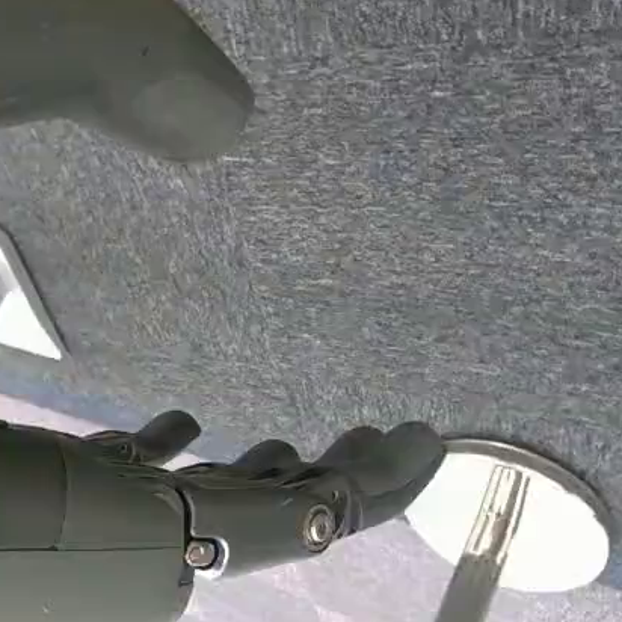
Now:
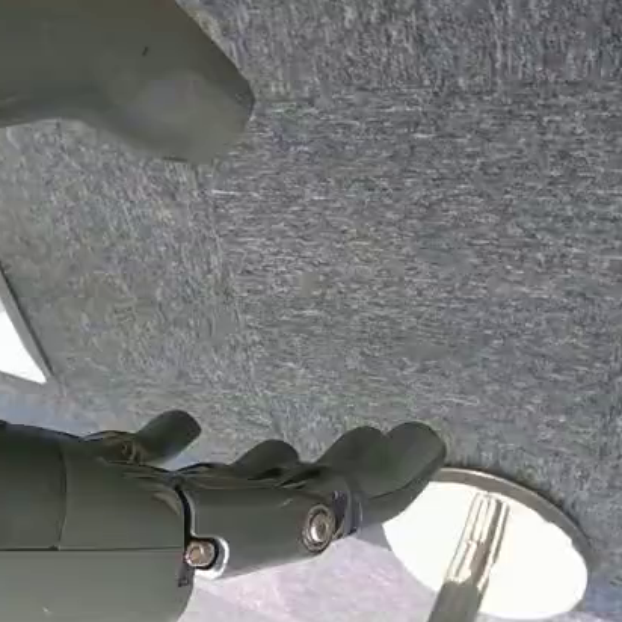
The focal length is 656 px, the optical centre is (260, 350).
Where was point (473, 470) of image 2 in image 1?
[492, 441]
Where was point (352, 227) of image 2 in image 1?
[368, 192]
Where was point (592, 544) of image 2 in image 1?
[614, 515]
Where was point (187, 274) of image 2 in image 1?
[200, 244]
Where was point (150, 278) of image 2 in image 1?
[163, 250]
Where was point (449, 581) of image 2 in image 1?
[467, 554]
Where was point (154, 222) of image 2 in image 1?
[166, 192]
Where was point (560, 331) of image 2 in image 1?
[583, 296]
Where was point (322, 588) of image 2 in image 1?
[339, 562]
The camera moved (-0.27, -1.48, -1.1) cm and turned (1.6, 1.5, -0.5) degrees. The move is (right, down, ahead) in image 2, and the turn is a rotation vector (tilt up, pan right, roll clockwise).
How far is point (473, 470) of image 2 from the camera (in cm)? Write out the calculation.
Match in image 1: (492, 441)
Lens distortion: small
With the camera's turn undone = (492, 441) rotated by (-1.6, -1.5, 0.5) degrees = (473, 461)
Parallax in y = 461 - 470 = -9 px, too small to triangulate
Estimated depth ≈ 93.0 cm
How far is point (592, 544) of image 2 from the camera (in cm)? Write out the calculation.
Match in image 1: (614, 515)
Lens distortion: small
With the camera's turn undone = (614, 515) rotated by (-1.6, -1.5, 0.5) degrees = (593, 535)
Parallax in y = 535 - 544 = -9 px, too small to triangulate
Estimated depth ≈ 91.6 cm
